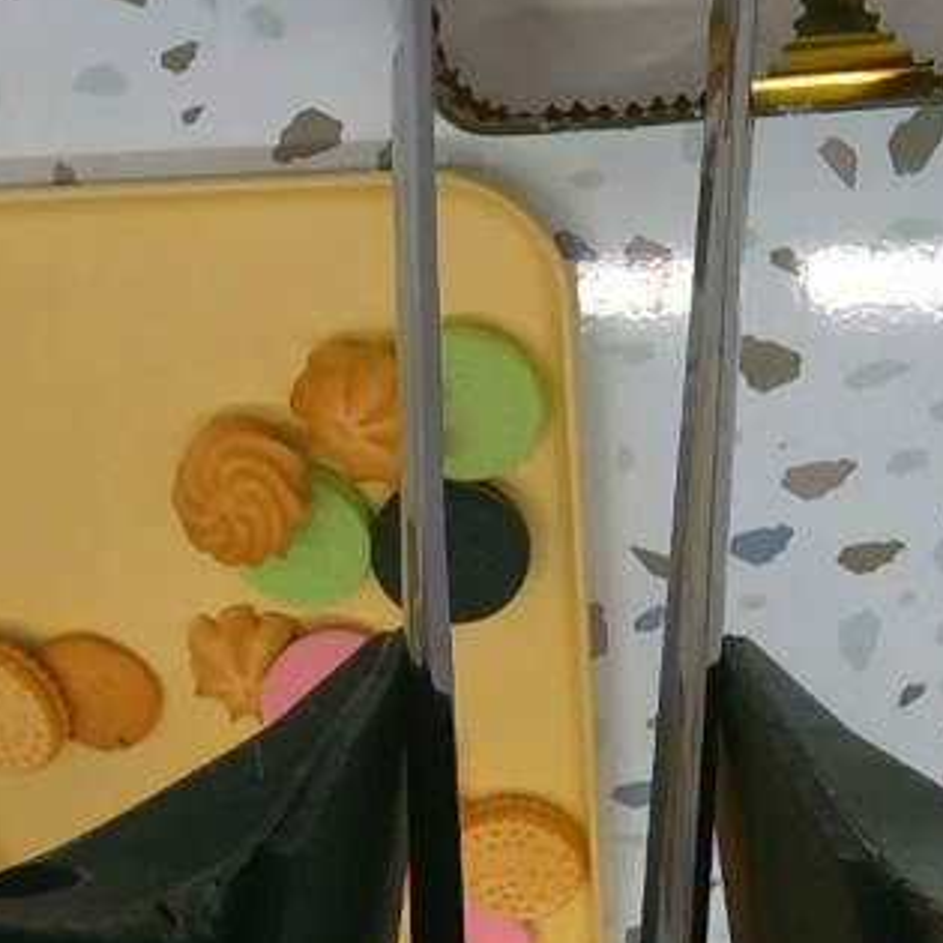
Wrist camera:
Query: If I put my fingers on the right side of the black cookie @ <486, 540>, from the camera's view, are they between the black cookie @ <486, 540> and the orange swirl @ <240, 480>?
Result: no
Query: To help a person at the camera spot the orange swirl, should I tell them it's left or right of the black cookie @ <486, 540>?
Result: left
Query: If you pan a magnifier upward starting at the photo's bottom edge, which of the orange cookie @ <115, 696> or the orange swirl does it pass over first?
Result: the orange cookie
